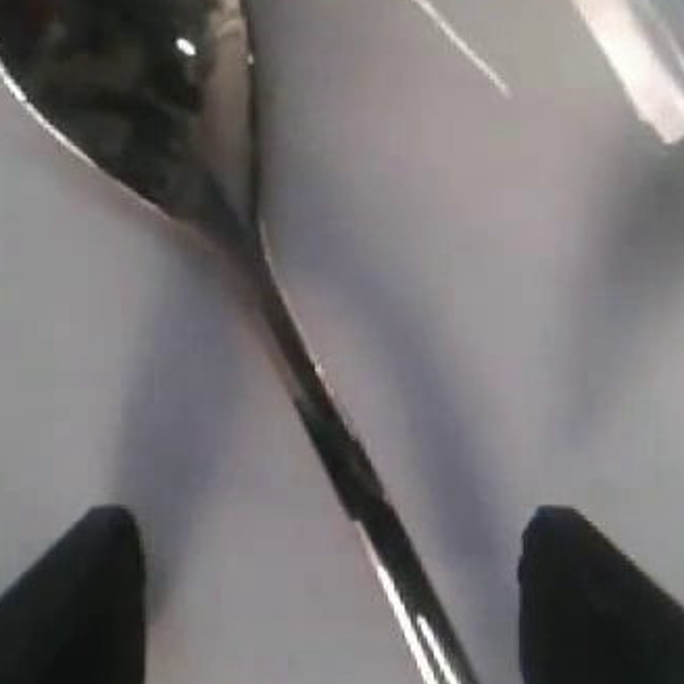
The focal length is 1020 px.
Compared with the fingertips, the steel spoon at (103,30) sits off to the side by 25 mm to the left.
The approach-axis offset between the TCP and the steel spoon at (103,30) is 15 mm.
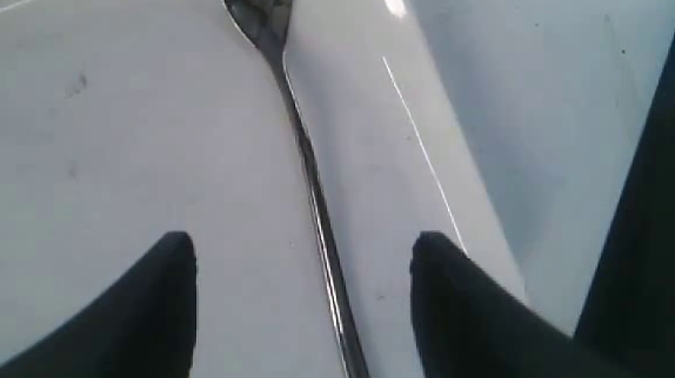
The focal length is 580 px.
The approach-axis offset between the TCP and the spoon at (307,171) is 100 mm.
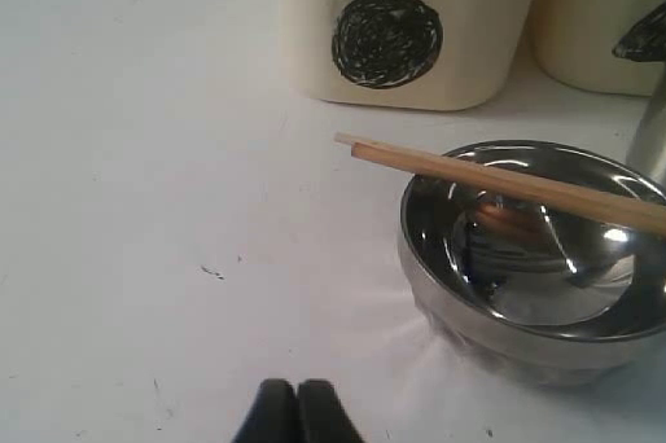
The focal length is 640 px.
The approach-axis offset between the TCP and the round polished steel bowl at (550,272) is 153 mm.
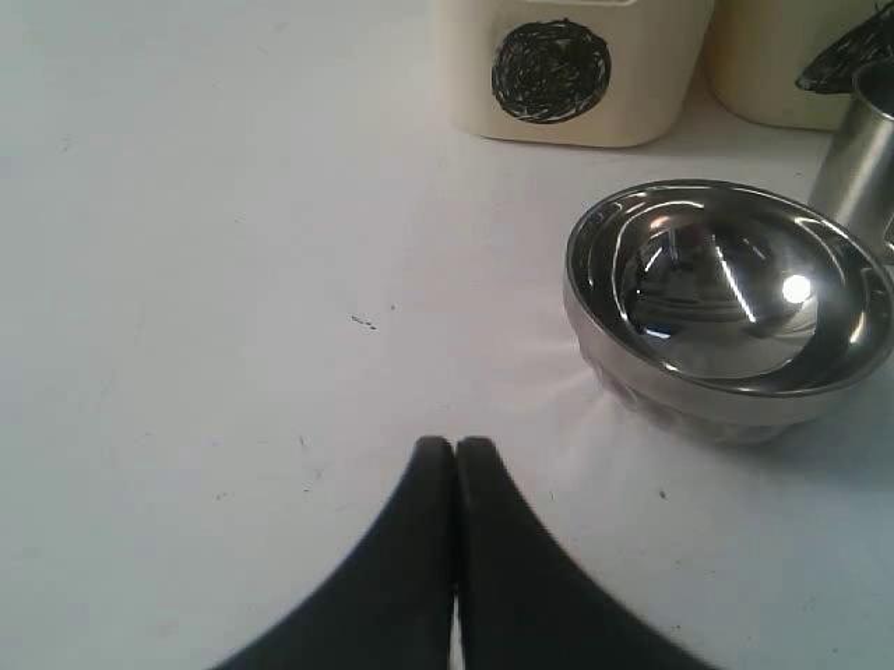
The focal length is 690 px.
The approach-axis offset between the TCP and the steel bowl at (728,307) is 156 mm.
